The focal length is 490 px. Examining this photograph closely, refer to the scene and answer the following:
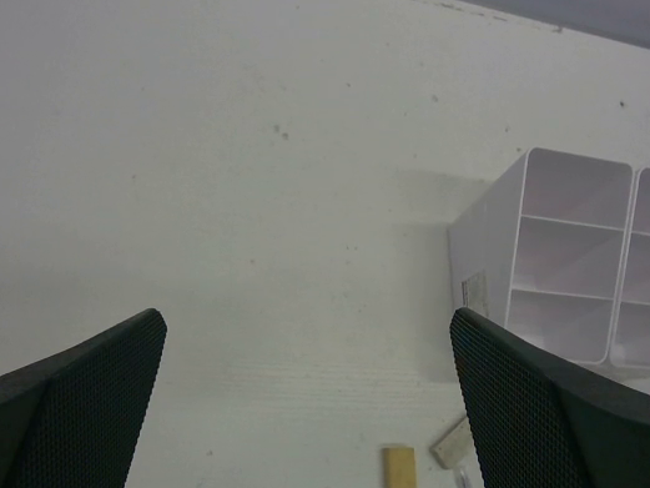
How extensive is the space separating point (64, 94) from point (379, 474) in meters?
0.417

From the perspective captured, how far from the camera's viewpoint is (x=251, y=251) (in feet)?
1.363

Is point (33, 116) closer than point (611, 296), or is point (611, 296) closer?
point (611, 296)

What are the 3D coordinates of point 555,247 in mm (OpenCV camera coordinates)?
(195, 3, 408)

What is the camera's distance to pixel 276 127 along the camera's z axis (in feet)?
1.541

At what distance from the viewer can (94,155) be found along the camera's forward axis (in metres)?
0.414

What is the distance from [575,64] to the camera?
61.5cm

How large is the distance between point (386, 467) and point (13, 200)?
0.360m

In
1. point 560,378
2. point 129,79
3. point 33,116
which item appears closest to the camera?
point 560,378

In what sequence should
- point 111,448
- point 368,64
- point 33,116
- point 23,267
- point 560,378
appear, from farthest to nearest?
1. point 368,64
2. point 33,116
3. point 23,267
4. point 111,448
5. point 560,378

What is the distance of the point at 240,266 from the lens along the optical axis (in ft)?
1.339

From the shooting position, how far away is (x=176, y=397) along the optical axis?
356 mm

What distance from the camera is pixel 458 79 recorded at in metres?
0.554

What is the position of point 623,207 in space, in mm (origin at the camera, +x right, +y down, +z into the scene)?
(233, -28, 378)

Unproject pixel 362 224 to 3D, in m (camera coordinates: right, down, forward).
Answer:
(0.035, -0.018, 0.452)

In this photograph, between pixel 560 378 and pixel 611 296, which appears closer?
pixel 560 378

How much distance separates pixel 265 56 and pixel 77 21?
6.95 inches

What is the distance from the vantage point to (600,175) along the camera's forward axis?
0.384 metres

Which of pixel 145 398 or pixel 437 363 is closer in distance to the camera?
pixel 145 398

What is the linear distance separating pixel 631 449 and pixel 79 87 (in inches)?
19.00

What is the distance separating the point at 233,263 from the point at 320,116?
7.02 inches

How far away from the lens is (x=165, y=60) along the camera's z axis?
18.43 inches

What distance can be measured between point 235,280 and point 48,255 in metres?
0.144
